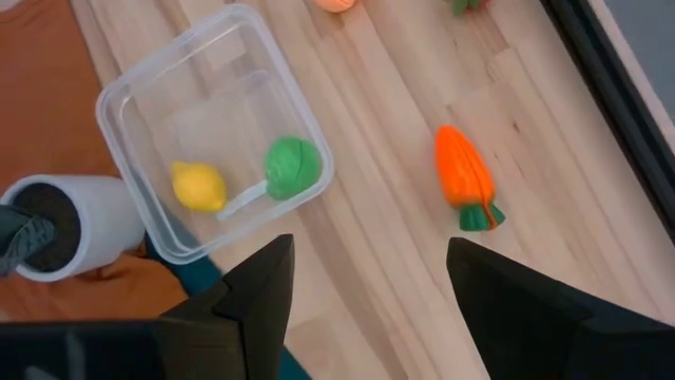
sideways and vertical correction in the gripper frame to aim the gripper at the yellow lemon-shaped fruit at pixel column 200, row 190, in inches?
5.2 to the left and 2.0 down
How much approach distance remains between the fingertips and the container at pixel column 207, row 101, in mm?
266
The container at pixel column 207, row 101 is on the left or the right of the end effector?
left
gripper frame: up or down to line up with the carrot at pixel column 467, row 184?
down
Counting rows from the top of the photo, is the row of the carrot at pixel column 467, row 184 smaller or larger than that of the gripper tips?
smaller
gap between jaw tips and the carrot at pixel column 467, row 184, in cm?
19.3
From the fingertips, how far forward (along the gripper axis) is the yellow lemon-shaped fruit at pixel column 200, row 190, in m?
0.194
